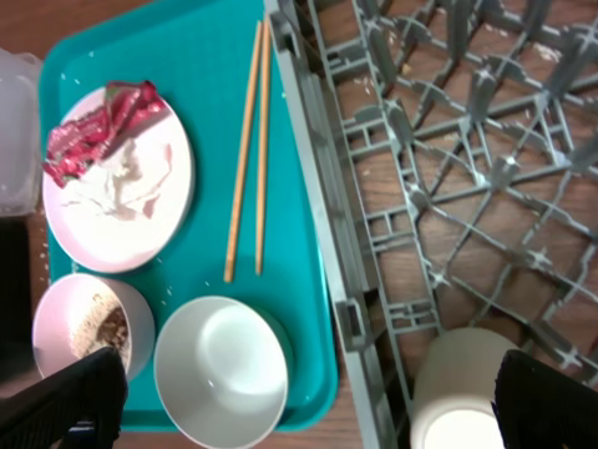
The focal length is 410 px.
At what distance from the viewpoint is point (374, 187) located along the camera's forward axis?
1.082 ft

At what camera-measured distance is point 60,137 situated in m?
0.396

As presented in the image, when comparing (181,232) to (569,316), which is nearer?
(569,316)

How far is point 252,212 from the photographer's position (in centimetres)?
36.4

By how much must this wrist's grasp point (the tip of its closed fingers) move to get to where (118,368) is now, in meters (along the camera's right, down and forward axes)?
(-0.044, -0.001, 0.000)

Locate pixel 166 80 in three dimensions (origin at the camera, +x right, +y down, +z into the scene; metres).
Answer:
(-0.134, -0.145, 0.410)

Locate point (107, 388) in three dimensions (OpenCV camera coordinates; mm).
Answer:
(-42, 36, 89)

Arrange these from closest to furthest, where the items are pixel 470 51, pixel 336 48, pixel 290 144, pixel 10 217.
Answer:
pixel 470 51 → pixel 336 48 → pixel 290 144 → pixel 10 217

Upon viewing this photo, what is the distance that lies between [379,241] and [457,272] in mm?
63

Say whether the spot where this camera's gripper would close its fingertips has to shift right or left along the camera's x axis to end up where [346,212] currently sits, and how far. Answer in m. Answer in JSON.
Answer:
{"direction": "right", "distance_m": 0.031}

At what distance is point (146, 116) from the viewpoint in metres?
0.389

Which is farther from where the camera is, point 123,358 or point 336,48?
point 123,358

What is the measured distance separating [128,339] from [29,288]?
0.160 metres

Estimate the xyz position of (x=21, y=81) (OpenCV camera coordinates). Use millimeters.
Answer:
(-304, -157, 447)

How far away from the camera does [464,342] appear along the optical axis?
24.0cm

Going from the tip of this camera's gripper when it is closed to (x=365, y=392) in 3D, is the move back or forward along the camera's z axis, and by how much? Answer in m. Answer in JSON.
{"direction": "forward", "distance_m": 0.128}

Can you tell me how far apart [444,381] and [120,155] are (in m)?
0.340

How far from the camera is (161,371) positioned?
33.6 cm

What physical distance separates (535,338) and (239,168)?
26.6 cm

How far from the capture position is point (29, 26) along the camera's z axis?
1.620ft

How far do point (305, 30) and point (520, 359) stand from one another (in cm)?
30.8

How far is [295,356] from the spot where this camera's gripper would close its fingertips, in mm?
260

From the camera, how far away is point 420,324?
0.984ft

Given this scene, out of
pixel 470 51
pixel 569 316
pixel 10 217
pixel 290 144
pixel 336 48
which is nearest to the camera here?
pixel 569 316

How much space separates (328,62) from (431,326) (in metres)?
0.224

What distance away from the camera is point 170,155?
0.393 metres

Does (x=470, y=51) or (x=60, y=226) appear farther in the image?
(x=60, y=226)
